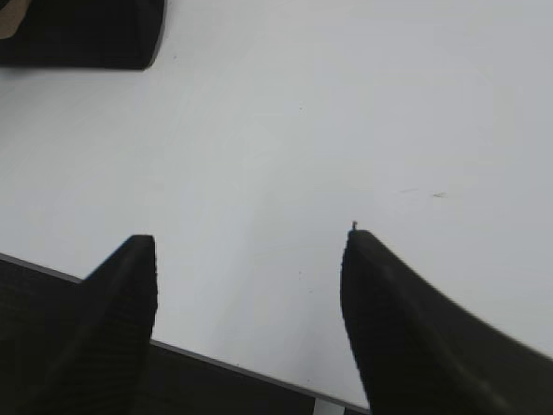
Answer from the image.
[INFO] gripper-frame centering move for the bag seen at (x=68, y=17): left: 15.3 cm; up: 3.1 cm
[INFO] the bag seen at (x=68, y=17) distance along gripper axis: 32.6 cm
